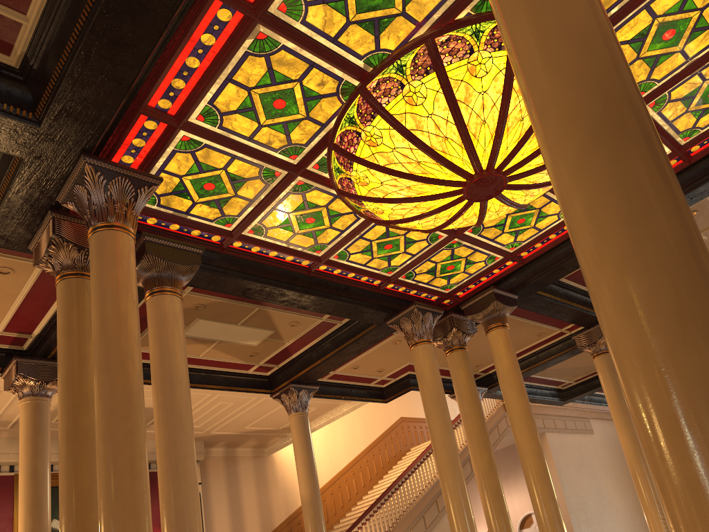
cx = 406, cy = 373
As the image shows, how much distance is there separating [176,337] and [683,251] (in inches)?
207

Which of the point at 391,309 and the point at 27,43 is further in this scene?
the point at 391,309

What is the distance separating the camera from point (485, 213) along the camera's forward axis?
21.6ft

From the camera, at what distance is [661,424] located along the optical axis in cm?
160

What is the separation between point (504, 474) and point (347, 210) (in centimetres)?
1514

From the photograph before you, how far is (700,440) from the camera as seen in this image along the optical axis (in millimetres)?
1521

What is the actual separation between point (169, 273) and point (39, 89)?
6.74ft

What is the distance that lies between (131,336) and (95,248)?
849mm

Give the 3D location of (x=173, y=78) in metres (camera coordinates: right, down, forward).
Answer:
(-1.84, -2.33, 4.76)

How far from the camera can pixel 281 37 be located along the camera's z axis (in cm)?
462

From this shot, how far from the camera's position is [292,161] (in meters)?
5.92

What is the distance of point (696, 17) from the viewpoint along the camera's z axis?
5.31m

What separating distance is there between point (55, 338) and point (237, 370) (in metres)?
3.14

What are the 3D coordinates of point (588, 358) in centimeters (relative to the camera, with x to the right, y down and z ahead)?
(449, -36, 1446)

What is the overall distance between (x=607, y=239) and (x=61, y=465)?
4.80 metres

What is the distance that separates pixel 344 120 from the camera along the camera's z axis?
5.42 m

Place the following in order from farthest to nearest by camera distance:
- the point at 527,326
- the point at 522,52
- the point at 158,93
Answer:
the point at 527,326 → the point at 158,93 → the point at 522,52

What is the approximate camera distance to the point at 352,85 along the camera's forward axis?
5.20 meters

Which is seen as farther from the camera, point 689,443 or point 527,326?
point 527,326

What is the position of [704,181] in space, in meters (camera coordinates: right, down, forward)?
(3.71, -2.37, 7.44)

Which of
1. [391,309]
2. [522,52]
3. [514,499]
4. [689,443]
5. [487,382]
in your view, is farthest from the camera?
[514,499]

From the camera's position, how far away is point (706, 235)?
9.51 metres

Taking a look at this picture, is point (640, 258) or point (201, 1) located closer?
point (640, 258)
